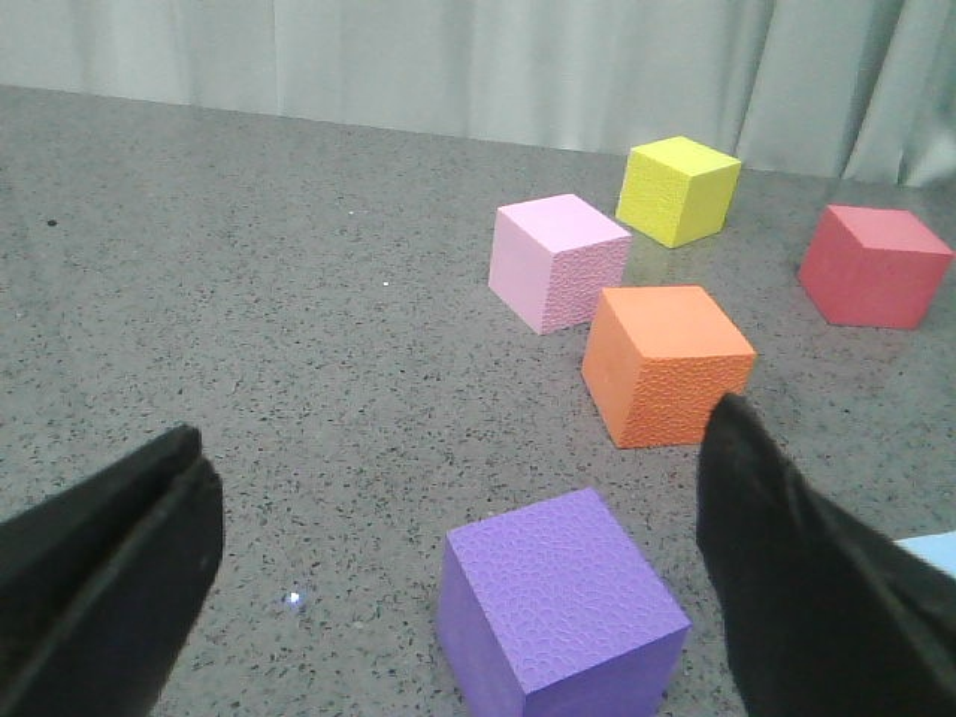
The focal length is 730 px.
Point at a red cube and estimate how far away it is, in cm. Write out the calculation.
Pixel: (874, 268)
Opposite edges: (871, 325), (881, 209)
Size in pixels = √((881 − 871)² + (325 − 209)²) = 116 px
Actual size ≈ 8.1 cm
Distance = focal length × actual size ÷ size in pixels = 730 × 8.1 ÷ 116 = 51.0 cm
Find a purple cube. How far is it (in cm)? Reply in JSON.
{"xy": [559, 623], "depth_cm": 22.6}
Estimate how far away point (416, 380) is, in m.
0.405
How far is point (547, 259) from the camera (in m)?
0.423
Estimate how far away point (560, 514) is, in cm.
26.1
